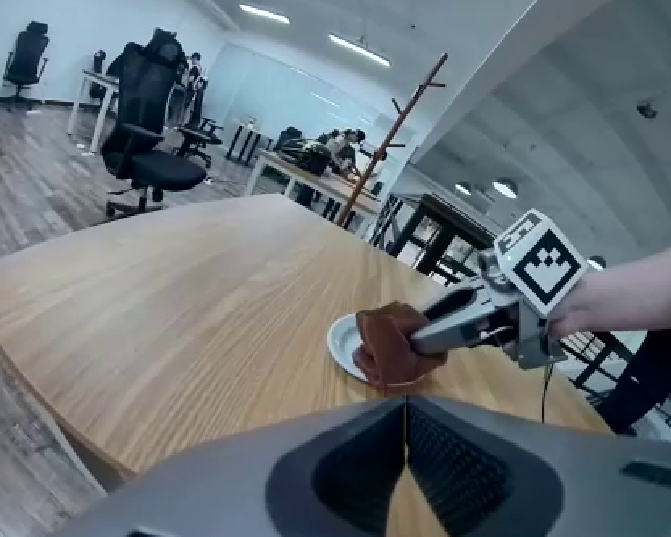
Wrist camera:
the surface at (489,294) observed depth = 211 mm
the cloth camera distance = 217 mm
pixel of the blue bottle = Not in the image
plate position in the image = (345,341)
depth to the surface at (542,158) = 3346 mm
